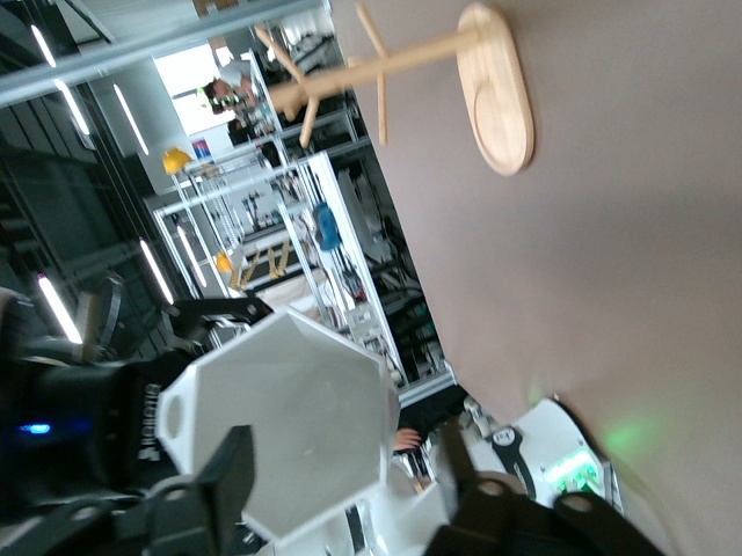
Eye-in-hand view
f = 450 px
side shift to align with the cup (inches; count left as positive): 0.9
the cup forward distance from tips along the approach axis (inches): 1.0
